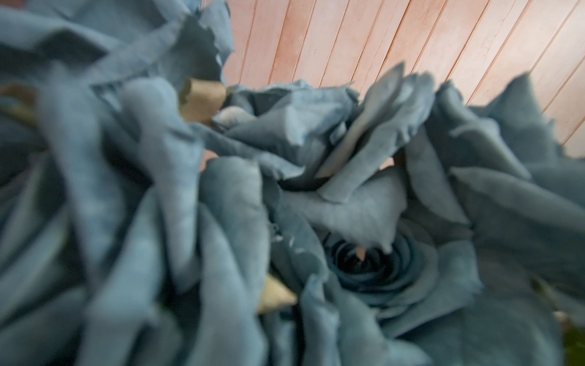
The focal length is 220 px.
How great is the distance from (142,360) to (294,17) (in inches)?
23.57

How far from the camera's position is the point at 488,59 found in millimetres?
468

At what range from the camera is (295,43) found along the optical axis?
1.713 ft

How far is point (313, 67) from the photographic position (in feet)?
1.74

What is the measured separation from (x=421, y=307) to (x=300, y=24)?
574 millimetres

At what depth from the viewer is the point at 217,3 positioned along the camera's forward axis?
0.245ft

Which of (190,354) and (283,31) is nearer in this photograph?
(190,354)

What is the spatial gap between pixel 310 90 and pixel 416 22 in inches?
21.85

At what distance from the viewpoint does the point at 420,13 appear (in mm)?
465

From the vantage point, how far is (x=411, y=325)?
73 millimetres

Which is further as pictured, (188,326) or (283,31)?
(283,31)

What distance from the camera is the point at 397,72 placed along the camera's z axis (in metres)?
0.07

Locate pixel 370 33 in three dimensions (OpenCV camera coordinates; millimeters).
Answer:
(170, -305, 491)

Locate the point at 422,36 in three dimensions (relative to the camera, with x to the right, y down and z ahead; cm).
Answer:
(27.7, -29.0, 47.7)

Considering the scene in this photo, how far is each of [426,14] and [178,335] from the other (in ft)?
2.05

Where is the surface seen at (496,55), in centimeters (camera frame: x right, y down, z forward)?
(42.4, -24.7, 46.3)

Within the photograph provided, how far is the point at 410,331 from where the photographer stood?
7.4 centimetres

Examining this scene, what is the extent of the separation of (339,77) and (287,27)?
0.16 meters

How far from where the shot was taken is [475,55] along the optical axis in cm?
47.0

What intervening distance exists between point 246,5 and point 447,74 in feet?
1.55
